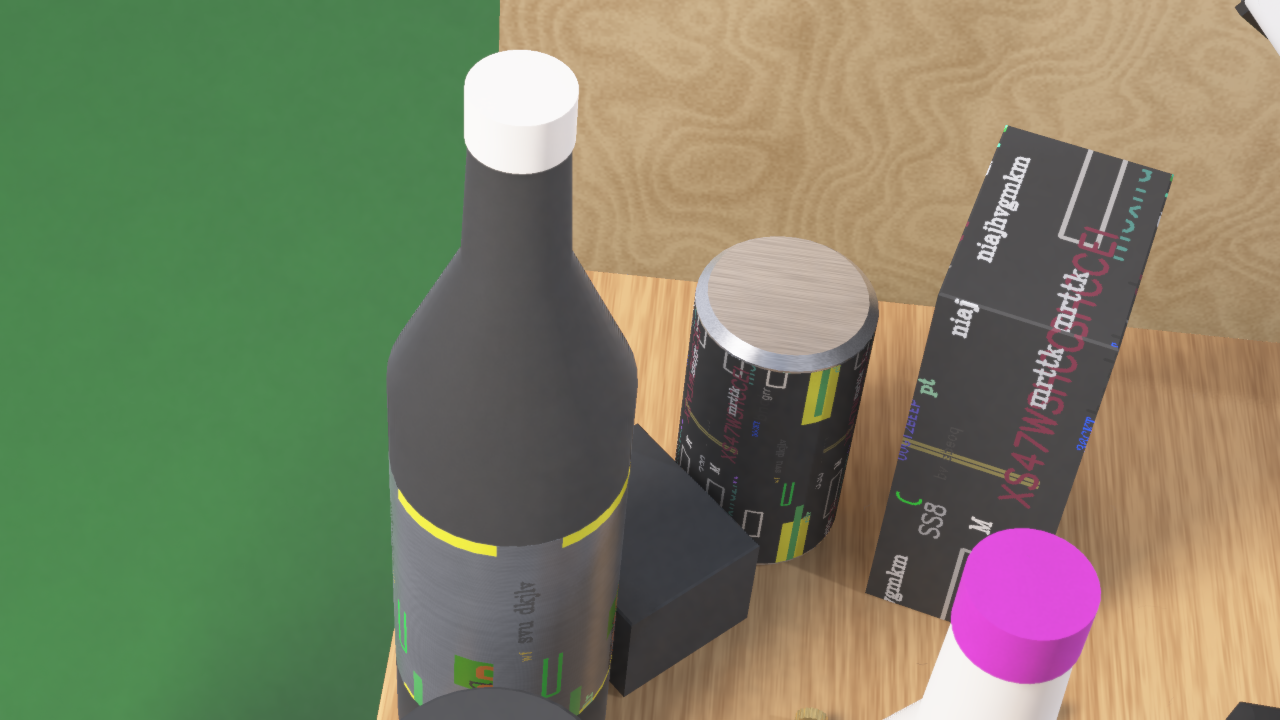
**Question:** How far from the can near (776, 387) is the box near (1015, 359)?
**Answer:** 3.5 in

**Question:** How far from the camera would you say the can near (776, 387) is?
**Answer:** 30.0 in

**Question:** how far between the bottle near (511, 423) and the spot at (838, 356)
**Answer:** 6.8 in

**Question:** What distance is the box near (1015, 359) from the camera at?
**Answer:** 28.4 in

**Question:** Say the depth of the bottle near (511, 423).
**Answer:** 24.6 in

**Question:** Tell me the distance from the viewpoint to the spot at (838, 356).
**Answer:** 29.9 in

